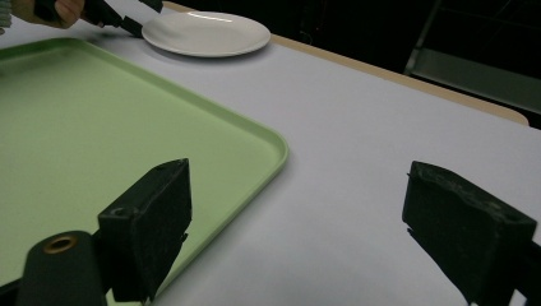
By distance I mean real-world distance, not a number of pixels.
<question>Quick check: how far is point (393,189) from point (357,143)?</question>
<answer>0.062 m.</answer>
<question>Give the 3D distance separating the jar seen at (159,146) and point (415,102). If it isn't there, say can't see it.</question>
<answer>can't see it</answer>
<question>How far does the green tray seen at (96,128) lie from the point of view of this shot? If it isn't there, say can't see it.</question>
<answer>0.264 m.</answer>
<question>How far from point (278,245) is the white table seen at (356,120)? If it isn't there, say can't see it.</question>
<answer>0.182 m.</answer>
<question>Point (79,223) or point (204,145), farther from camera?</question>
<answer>Point (204,145).</answer>
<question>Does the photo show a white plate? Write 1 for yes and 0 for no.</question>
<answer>1</answer>
